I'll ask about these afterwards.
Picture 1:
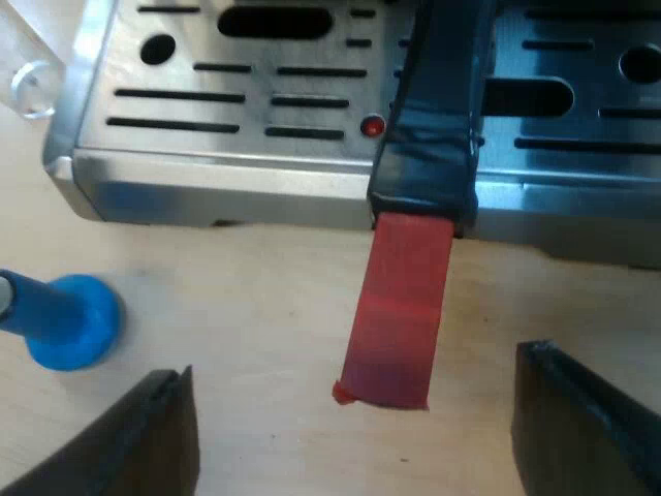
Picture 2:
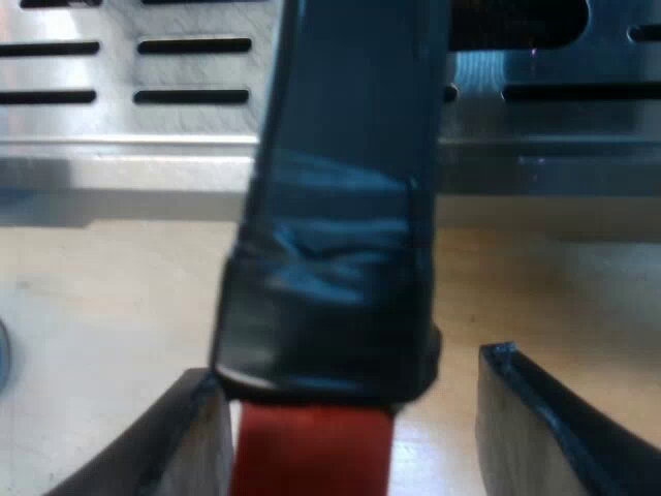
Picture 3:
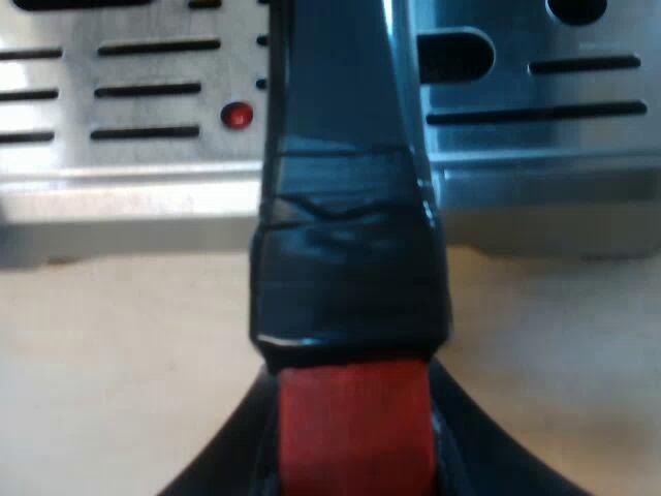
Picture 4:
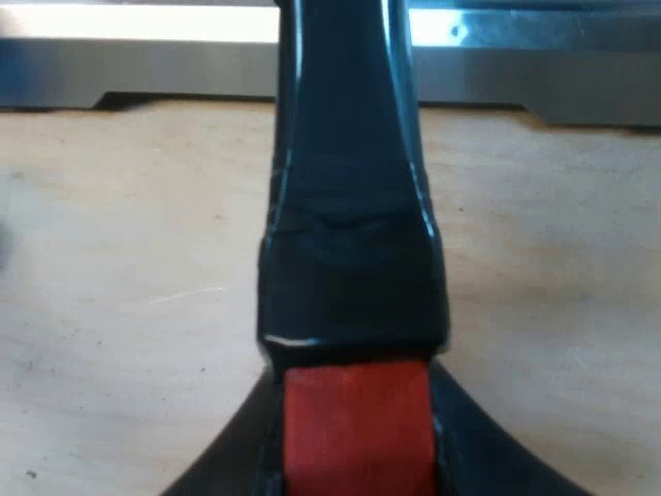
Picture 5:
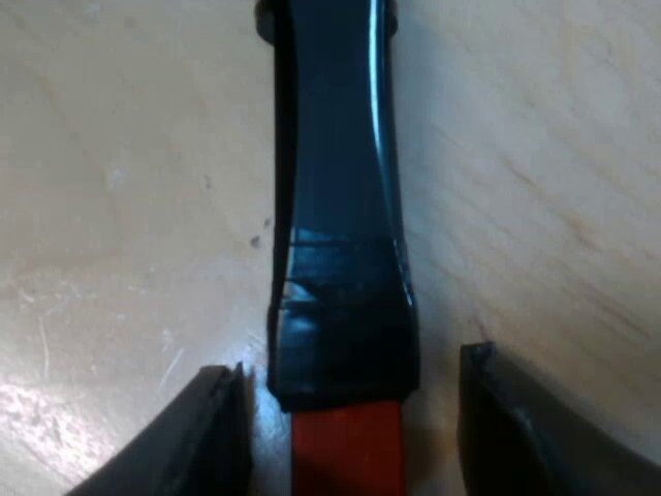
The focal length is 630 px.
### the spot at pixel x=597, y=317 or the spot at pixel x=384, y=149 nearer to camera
The spot at pixel x=384, y=149.

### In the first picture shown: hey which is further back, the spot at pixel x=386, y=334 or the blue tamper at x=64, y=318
The blue tamper at x=64, y=318.

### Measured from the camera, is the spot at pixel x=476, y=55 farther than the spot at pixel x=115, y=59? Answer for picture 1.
No.

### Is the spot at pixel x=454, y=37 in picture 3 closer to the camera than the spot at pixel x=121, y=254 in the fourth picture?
Yes.

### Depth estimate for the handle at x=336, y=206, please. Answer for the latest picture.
10.2 centimetres.

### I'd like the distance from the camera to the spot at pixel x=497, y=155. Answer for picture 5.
13.6 centimetres.

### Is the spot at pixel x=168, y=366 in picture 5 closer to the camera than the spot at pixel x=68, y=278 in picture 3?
Yes.

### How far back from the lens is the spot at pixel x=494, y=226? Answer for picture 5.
13.3 centimetres.

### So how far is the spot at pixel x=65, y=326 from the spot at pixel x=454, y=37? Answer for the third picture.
18.4 centimetres.

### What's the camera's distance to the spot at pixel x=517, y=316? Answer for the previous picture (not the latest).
23.7 centimetres.

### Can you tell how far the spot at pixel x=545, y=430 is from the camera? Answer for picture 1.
10.0 centimetres.

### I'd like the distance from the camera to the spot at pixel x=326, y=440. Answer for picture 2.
8.9 centimetres.

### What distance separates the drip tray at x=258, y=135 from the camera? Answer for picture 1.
28.8 centimetres.

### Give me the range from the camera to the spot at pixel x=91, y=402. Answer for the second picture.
25.1 centimetres.

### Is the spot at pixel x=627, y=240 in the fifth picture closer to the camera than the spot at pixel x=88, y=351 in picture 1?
Yes.

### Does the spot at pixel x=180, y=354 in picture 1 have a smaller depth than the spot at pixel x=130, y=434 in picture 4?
No.

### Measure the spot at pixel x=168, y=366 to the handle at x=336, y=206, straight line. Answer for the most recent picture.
5.0 centimetres.

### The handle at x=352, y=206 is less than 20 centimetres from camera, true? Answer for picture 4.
Yes.

